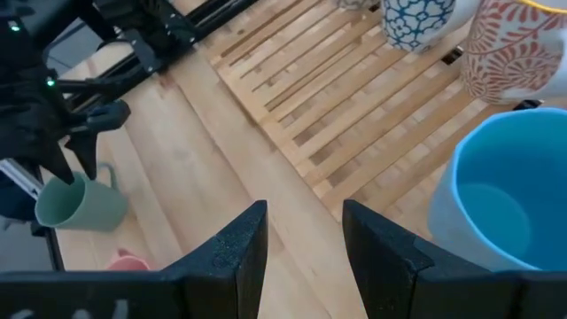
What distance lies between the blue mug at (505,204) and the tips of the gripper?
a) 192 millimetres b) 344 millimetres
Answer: a)
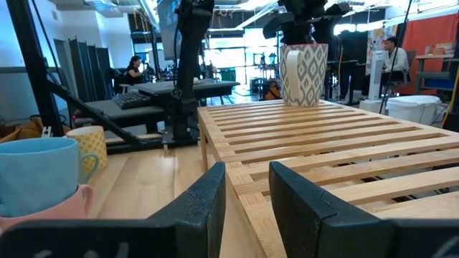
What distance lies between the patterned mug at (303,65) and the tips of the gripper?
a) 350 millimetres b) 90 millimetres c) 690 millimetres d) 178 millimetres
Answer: a)
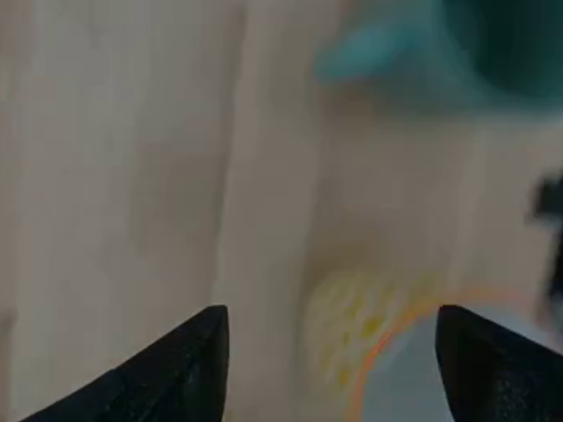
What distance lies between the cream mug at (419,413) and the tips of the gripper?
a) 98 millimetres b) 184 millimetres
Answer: a)
